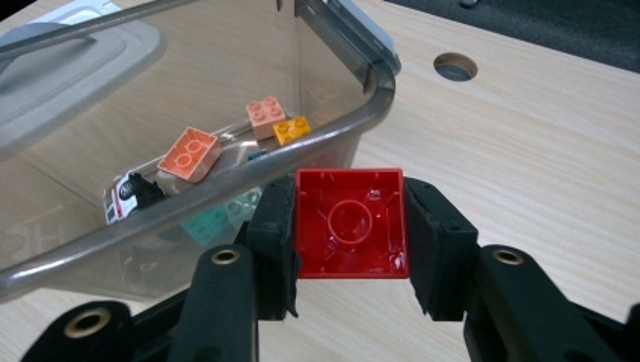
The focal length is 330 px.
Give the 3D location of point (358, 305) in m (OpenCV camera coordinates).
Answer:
(0.029, 0.093, 0.245)

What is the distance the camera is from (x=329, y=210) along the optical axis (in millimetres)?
101

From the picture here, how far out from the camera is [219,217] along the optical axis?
0.640 ft

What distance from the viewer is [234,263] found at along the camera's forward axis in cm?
6.8

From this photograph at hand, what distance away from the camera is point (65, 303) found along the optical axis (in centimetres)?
24.7

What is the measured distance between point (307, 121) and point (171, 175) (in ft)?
0.446

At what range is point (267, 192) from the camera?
9.3 centimetres

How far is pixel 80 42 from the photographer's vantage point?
0.217 meters

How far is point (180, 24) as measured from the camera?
0.241 m

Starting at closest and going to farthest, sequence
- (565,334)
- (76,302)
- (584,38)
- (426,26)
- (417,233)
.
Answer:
(565,334)
(417,233)
(76,302)
(426,26)
(584,38)

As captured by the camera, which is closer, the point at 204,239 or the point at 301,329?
the point at 204,239

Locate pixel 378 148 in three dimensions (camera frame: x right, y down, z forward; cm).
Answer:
(5.7, -3.1, 31.8)

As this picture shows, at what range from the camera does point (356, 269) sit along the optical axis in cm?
9.4

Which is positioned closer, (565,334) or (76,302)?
(565,334)

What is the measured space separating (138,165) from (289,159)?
22.0cm

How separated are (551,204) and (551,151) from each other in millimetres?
60

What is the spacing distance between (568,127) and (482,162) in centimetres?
10.6

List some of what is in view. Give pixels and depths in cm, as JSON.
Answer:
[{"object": "orange brick", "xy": [190, 151], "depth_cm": 28.7}, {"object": "salmon brick", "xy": [264, 115], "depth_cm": 30.9}, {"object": "tabletop", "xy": [455, 68], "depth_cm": 39.2}, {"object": "yellow-orange brick", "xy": [292, 127], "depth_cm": 30.4}, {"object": "red brick", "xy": [350, 225], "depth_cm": 9.8}]
